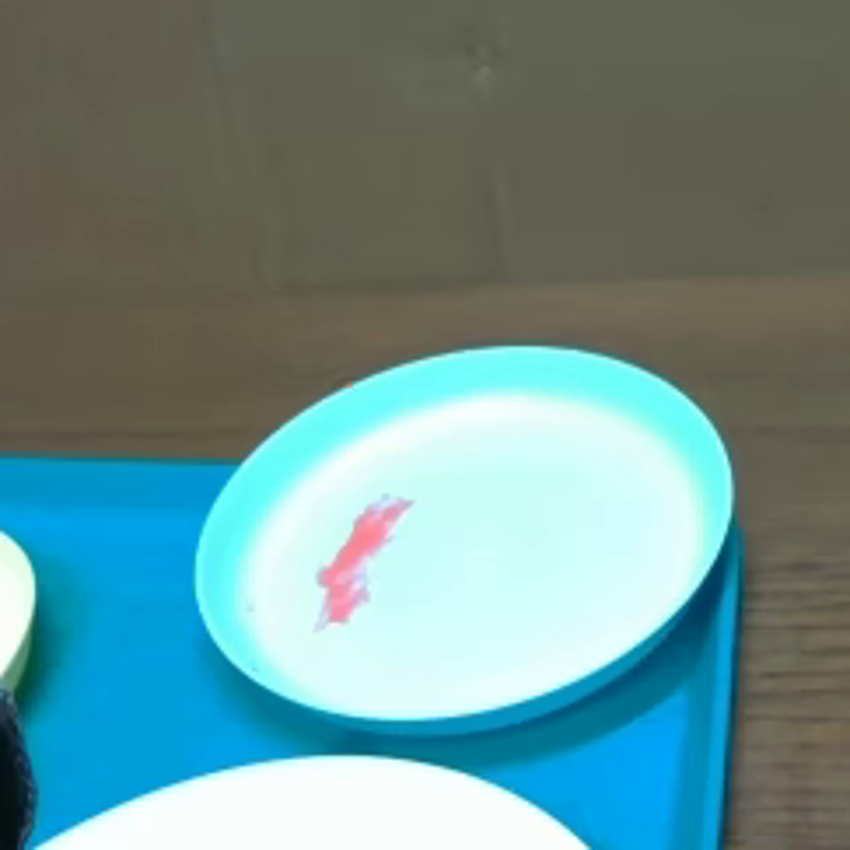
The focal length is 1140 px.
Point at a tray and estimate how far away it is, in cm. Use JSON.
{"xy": [145, 715], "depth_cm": 35.8}
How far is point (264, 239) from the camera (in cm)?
66.5
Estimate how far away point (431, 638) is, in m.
0.36
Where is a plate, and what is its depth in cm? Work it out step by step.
Location: (463, 533)
Endpoints: (205, 612), (728, 469)
Apparent size = sqrt((728 - 205)^2 + (612 - 469)^2) = 542 px
True size: about 18.2 cm
Distance = focal length * true size / apparent size = 1140 * 18.2 / 542 = 38.3 cm
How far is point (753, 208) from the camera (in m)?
0.61
